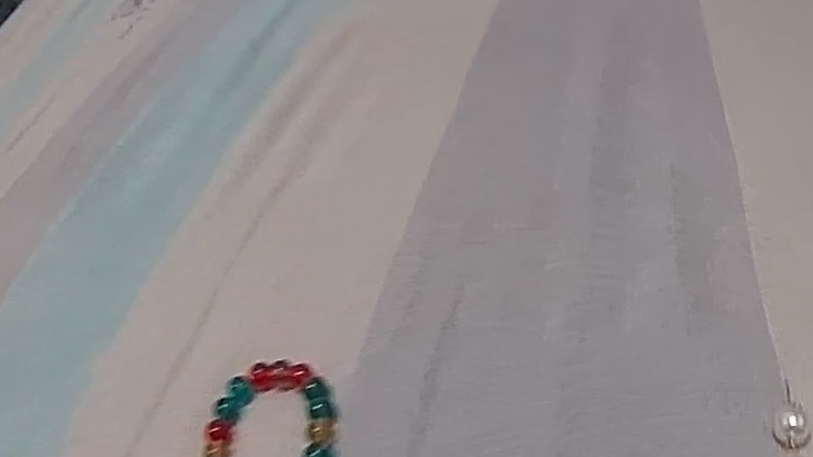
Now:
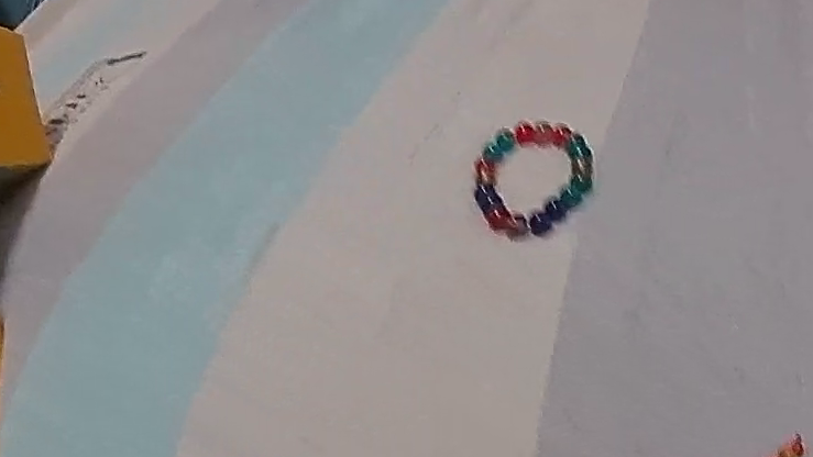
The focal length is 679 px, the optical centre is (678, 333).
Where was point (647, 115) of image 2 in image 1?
[411, 325]
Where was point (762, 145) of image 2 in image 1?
[559, 359]
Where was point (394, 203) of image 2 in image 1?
out of view
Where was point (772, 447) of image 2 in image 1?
out of view
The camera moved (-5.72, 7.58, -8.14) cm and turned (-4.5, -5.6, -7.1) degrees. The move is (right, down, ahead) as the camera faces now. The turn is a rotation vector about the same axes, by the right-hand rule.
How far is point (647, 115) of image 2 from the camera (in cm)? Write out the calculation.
Same point in image 1: (411, 325)
Lens distortion: too large to triangulate
Depth by eye ≈ 32.6 cm
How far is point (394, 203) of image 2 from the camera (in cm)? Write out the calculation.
Same point in image 1: out of view, so can't triangulate
Depth by eye ≈ 29.1 cm
